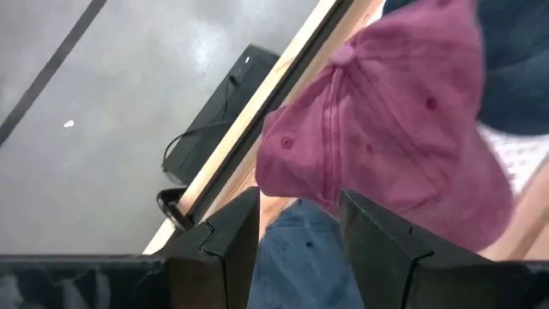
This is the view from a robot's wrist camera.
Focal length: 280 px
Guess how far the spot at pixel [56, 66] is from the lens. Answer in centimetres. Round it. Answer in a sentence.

Relative to the camera, the spot at pixel [56, 66] sits at a depth of 148cm.

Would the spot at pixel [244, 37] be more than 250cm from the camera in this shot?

No.

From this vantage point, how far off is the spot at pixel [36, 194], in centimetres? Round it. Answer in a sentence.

From the lens, the spot at pixel [36, 194] is about 141cm away.

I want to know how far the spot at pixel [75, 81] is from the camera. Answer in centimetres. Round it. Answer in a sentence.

By my estimate, the spot at pixel [75, 81] is 147cm from the camera.

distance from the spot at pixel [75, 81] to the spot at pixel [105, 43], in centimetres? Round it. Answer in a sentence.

distance from the spot at pixel [75, 81] to the spot at pixel [105, 43] is roughly 26cm

